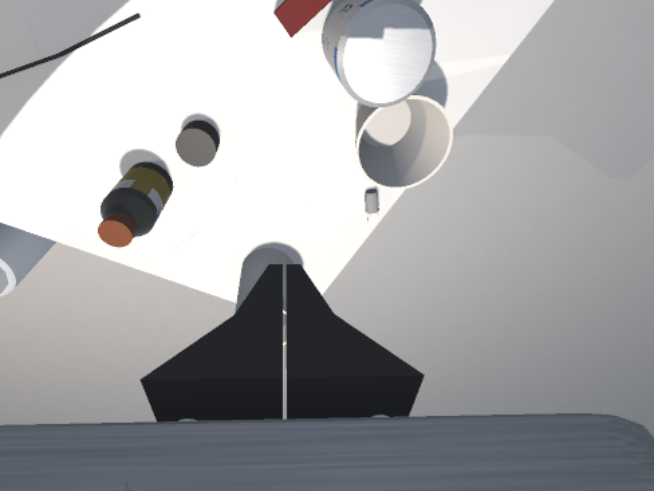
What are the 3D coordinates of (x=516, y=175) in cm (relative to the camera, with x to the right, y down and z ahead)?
(68.1, -25.7, 133.8)

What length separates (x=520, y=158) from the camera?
4.269 ft

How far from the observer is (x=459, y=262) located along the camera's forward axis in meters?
1.565

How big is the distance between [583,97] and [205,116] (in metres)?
1.306

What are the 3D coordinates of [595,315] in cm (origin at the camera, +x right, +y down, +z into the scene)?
(132.2, 34.7, 186.8)

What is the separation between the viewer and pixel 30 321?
1520mm

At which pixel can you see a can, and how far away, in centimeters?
(379, 47), 23.0 centimeters

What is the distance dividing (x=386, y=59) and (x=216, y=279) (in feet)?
1.192

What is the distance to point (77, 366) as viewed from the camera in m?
1.737

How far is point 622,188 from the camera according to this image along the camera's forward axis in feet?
4.670

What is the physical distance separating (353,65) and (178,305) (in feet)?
5.054

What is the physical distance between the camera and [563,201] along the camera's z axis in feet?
4.698

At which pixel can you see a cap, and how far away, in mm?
(197, 144), 345 mm

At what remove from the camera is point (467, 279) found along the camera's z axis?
5.353 feet

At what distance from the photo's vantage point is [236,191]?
16.17 inches

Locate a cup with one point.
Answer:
(402, 142)

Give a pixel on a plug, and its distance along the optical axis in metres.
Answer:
[371,205], 0.427 metres

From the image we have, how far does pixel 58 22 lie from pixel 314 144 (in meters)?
0.260

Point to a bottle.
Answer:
(134,204)
